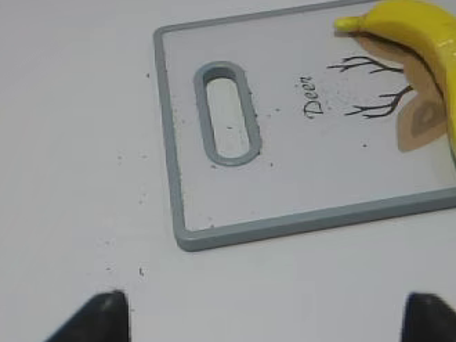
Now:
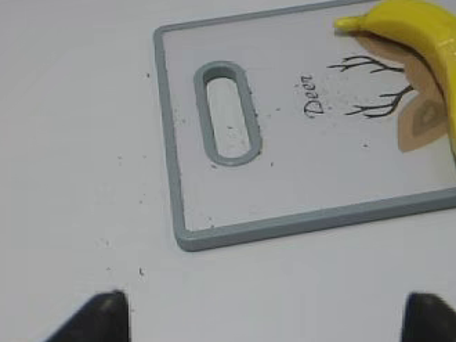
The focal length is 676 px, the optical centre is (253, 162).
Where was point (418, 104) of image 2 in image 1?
[417, 104]
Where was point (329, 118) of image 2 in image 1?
[329, 118]
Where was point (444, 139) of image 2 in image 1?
[443, 139]
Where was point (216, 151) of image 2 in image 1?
[215, 151]
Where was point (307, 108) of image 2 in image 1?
[307, 109]
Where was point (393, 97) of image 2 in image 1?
[392, 97]
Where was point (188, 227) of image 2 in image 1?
[188, 227]
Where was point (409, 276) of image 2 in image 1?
[409, 276]
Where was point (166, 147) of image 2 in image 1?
[166, 147]
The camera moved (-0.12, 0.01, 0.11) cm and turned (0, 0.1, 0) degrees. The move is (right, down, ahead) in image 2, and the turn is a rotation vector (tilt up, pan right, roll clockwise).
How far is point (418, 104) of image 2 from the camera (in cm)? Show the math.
Same point in image 1: (417, 104)
Lens distortion: small
Corrected for the turn = (417, 104) rotated by (0, -0.1, 0) degrees = (416, 104)
Disparity in x = 416 - 418 = -2 px, too small to triangulate
Depth by eye ≈ 48.9 cm
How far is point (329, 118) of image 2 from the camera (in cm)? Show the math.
Same point in image 1: (329, 118)
Lens distortion: small
Corrected for the turn = (329, 118) rotated by (0, -0.1, 0) degrees = (328, 118)
Disparity in x = 328 - 329 = -1 px, too small to triangulate
Depth by eye ≈ 48.6 cm
